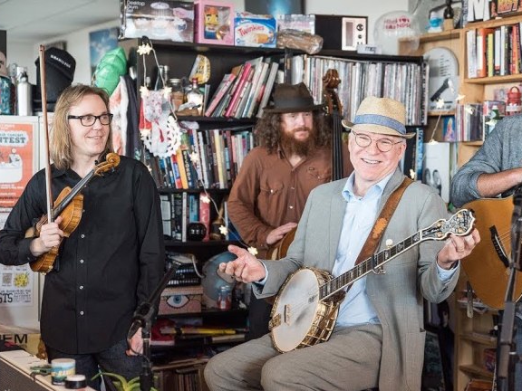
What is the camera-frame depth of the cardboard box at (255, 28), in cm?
502.0
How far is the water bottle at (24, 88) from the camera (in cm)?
470.3
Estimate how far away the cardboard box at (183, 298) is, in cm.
494.1
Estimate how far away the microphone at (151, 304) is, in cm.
231.8
